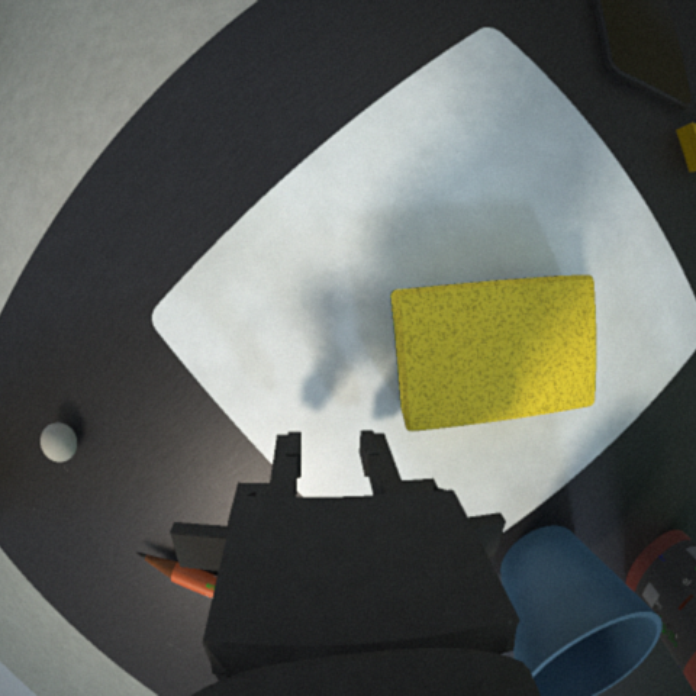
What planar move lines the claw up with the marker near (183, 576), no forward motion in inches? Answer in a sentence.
The horizontal and vertical correction to target the marker near (183, 576) is 3.7 inches left and 4.4 inches down.
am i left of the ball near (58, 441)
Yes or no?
No
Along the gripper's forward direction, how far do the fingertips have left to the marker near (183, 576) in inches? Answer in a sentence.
The along-axis distance from the fingertips to the marker near (183, 576) works out to 0.3 inches.
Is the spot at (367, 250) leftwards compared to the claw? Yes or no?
No
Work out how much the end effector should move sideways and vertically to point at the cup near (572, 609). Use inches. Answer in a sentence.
In the plane at right angles to the fingers, the tool must move to align with the cup near (572, 609) by 4.1 inches right and 2.1 inches down.
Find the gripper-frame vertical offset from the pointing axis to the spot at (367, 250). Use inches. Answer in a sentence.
In the eye-in-hand camera, the up/down gap between the gripper's aim and the spot at (367, 250) is 3.4 inches up.
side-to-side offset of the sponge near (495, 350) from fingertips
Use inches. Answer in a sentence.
The lateral shift required before the jaws line up with the sponge near (495, 350) is 2.6 inches right.
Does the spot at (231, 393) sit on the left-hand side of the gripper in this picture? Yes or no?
Yes
